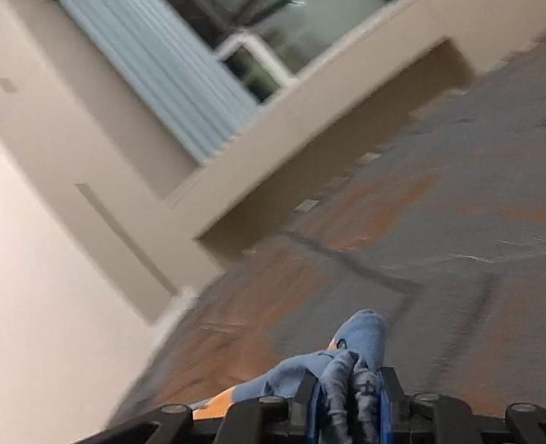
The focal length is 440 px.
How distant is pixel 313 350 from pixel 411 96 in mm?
1759

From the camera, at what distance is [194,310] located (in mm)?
1244

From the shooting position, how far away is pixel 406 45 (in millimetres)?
1506

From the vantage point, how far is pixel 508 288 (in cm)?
26.8

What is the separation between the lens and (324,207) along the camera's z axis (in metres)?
1.065

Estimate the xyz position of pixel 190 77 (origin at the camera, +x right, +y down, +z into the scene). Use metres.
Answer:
(-0.441, -0.745, 2.197)

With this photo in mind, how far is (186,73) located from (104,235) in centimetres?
89.9

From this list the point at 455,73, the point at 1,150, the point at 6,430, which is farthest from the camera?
the point at 1,150

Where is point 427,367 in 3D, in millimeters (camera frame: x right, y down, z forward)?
(99, 95, 267)

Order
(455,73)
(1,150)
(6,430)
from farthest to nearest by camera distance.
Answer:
(1,150), (455,73), (6,430)

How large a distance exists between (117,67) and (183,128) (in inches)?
21.37

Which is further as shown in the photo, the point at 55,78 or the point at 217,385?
the point at 55,78

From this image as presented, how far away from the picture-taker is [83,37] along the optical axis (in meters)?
2.245

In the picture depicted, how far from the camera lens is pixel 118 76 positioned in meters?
2.307

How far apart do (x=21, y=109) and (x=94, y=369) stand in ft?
4.377

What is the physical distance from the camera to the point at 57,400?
157.5 centimetres

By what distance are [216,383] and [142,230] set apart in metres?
1.559

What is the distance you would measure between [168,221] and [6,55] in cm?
129.7

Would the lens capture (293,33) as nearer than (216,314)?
No

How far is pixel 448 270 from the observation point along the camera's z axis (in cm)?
35.6

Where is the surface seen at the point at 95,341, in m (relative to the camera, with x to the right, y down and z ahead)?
(-0.832, 0.519, 1.890)

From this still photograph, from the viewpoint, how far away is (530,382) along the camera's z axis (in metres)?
0.186

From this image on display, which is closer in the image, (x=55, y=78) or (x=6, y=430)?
(x=6, y=430)
